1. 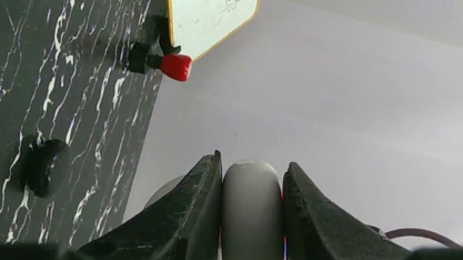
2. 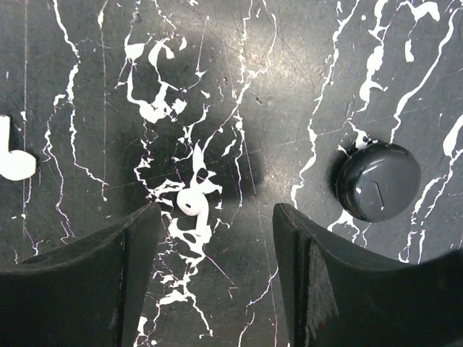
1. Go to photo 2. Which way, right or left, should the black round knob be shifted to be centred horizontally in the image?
Left
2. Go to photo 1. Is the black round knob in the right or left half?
Left
